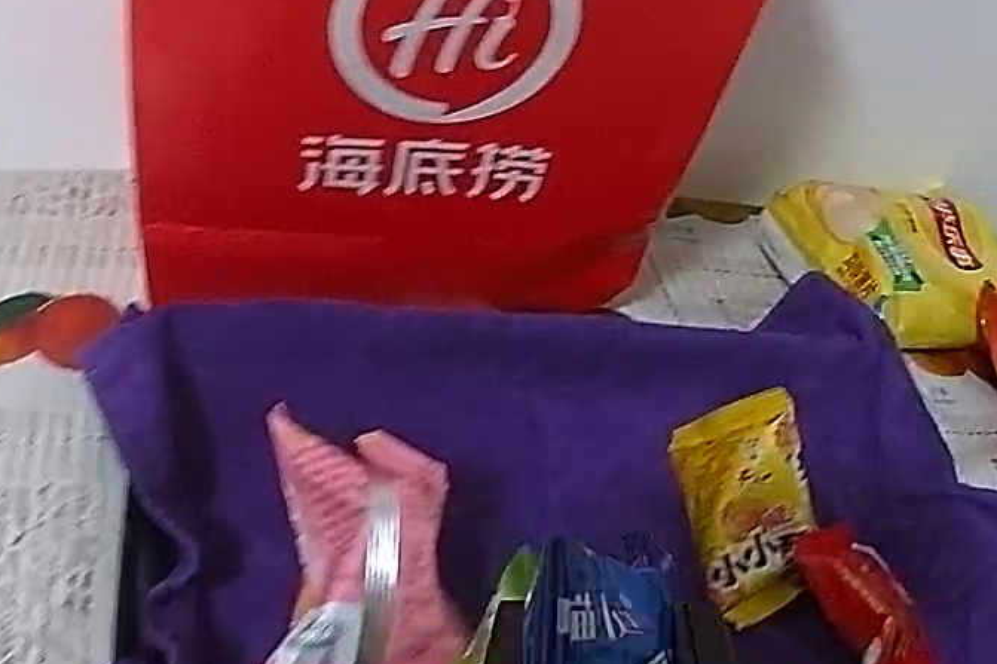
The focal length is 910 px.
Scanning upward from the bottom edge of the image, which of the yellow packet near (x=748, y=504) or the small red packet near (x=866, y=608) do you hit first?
The small red packet.
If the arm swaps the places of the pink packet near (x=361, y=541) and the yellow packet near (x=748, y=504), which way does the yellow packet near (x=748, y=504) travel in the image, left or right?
Left.
